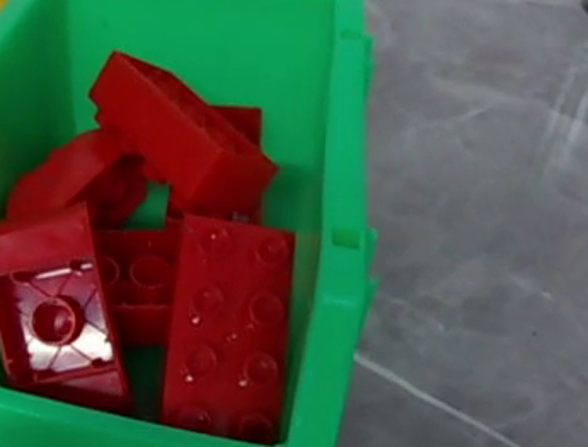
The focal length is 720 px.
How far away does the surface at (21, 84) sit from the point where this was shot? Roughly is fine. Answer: 22 cm
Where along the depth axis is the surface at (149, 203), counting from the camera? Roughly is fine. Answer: 26 cm
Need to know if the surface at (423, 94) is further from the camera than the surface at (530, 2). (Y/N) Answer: N
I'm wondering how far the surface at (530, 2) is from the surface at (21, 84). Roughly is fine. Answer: 34 cm
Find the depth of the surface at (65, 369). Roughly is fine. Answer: 18 cm
